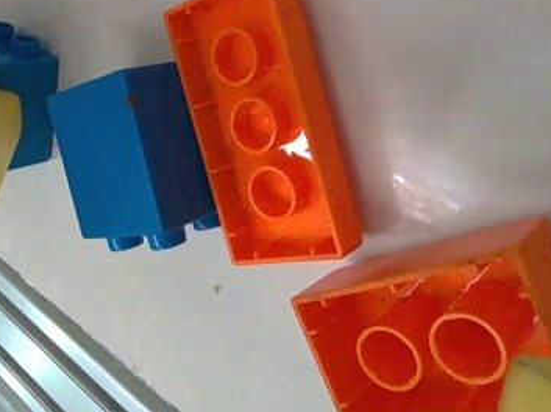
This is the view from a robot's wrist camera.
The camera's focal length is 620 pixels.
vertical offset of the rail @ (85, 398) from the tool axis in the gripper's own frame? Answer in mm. down: 117 millimetres
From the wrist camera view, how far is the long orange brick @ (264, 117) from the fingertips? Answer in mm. roughly 65 millimetres
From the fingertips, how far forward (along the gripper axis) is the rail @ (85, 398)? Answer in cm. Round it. roughly 10 centimetres
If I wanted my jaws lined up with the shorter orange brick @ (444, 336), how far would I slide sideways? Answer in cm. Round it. right: 4 centimetres
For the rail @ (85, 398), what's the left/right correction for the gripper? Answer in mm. left: 44 millimetres
